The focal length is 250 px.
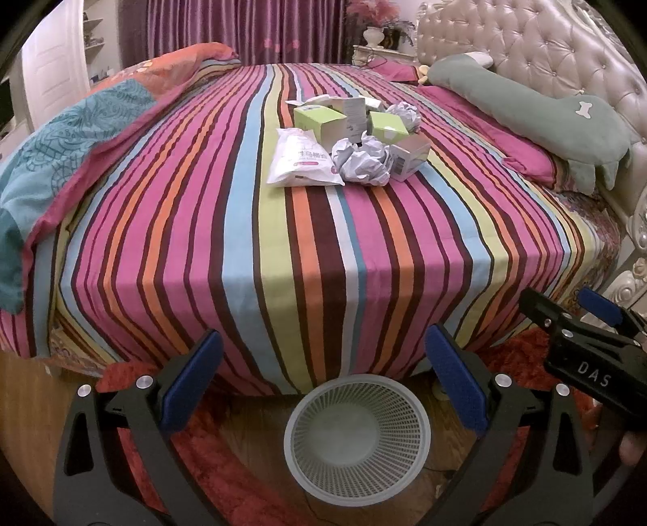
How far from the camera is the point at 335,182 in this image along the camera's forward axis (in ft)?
0.921

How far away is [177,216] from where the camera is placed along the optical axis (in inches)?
10.27

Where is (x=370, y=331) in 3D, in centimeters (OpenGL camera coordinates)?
(5.7, -8.4, -29.2)

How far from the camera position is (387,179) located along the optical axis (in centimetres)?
28.8

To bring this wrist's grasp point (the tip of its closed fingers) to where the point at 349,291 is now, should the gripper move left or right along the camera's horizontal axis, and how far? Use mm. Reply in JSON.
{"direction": "right", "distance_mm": 26}

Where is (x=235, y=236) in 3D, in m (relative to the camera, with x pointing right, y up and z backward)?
(-0.092, 0.028, -0.249)

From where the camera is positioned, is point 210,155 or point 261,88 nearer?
point 210,155

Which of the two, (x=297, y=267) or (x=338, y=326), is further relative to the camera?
(x=338, y=326)

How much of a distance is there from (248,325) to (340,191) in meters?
0.188

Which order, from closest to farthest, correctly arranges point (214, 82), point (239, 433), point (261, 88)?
point (239, 433) → point (261, 88) → point (214, 82)

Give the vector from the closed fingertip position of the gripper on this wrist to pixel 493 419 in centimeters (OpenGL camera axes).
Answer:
(4.8, -0.9, 8.4)

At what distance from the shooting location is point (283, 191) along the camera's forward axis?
29.0 centimetres

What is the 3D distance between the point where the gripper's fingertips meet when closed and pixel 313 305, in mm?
116

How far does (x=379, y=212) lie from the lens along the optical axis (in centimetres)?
27.5

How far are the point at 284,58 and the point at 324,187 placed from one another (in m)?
2.772

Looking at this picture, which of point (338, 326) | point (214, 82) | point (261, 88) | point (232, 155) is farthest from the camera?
point (214, 82)

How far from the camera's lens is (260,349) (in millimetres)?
290

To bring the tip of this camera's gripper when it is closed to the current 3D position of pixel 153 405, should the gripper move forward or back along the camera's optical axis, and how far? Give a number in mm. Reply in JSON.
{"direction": "back", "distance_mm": 75}

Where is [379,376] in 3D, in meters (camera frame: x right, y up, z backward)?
(0.100, -0.201, -0.404)

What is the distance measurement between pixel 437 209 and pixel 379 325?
16.2 cm

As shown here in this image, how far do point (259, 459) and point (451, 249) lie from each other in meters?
0.624

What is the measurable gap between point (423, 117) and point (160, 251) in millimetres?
664

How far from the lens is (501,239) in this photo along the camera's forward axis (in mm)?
277

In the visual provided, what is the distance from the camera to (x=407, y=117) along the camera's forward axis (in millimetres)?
409

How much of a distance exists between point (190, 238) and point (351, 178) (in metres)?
0.197

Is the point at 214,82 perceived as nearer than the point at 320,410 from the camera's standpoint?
No

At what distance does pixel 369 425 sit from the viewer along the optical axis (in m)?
0.531
